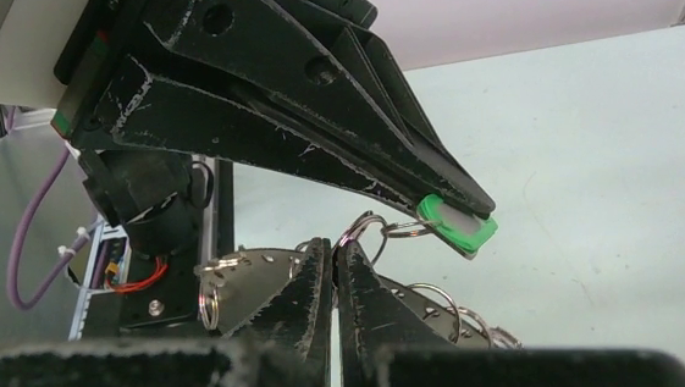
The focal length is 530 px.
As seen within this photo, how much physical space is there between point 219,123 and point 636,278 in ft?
1.469

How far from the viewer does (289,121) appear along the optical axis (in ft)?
0.478

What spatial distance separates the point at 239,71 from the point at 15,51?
52mm

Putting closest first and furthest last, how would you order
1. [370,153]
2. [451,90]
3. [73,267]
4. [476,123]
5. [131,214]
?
[370,153], [131,214], [73,267], [476,123], [451,90]

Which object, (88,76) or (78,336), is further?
(78,336)

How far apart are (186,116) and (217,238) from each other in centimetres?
43.0

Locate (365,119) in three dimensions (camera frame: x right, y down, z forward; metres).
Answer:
(0.006, -0.021, 0.148)

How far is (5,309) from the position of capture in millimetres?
506

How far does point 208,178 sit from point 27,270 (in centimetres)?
20.6

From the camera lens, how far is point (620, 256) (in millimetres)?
481

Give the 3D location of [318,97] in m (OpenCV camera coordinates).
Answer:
(-0.007, -0.026, 0.142)

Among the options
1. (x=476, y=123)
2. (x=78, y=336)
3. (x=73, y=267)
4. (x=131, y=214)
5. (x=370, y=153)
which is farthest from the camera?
(x=476, y=123)

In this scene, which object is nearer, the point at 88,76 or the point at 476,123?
the point at 88,76

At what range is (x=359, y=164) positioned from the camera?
0.513 ft

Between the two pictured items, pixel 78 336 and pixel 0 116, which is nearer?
pixel 78 336

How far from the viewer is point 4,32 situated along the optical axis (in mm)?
116

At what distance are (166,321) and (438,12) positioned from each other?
551 millimetres

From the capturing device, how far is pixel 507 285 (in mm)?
472

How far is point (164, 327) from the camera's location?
1.540ft

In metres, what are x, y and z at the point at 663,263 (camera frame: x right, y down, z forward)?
(0.289, 0.063, 0.473)

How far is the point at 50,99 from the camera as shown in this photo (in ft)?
0.444

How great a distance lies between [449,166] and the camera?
172 mm

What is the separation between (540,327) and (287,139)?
14.40 inches
